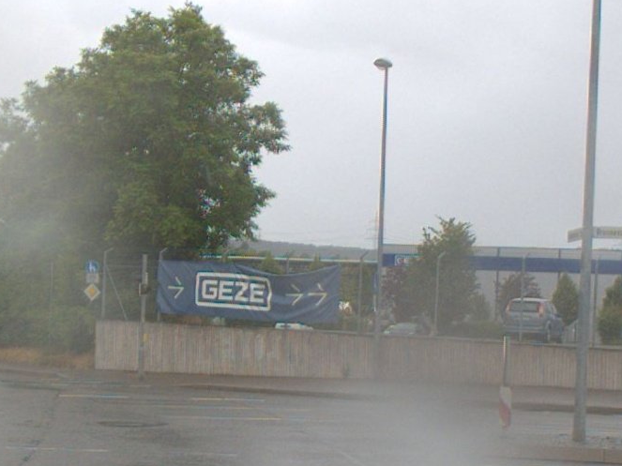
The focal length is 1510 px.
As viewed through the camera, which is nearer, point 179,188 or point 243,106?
point 179,188

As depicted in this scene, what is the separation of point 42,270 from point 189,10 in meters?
14.7

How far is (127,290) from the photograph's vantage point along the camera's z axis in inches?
1974

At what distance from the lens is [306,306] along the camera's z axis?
41.5 meters

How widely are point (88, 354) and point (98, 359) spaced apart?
17.9 ft

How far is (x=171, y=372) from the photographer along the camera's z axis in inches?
1753

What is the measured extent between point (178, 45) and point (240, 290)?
10003 mm

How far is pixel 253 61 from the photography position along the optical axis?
167 ft

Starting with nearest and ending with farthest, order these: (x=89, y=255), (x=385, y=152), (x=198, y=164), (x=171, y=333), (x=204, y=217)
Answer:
(x=385, y=152)
(x=171, y=333)
(x=198, y=164)
(x=89, y=255)
(x=204, y=217)

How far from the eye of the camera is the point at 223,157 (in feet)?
159

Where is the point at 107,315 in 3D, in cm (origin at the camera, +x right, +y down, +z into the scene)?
(-656, 252, 4860)

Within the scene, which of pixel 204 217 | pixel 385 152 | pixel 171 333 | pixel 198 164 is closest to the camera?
pixel 385 152

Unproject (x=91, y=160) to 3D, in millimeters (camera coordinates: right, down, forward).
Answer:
(-7450, -2330, 51300)

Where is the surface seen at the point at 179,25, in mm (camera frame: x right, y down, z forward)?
(-4187, -6268, 48474)

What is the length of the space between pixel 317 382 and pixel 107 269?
10.9 m

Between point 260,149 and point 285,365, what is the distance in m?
10.8

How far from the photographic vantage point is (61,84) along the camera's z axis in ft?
189

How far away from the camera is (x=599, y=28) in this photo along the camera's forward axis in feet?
66.1

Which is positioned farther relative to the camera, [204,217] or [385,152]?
[204,217]

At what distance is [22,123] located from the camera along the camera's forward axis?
58559mm

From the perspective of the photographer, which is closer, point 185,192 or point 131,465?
point 131,465

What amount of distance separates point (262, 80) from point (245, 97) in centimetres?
177

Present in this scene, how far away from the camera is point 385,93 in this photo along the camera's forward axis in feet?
130
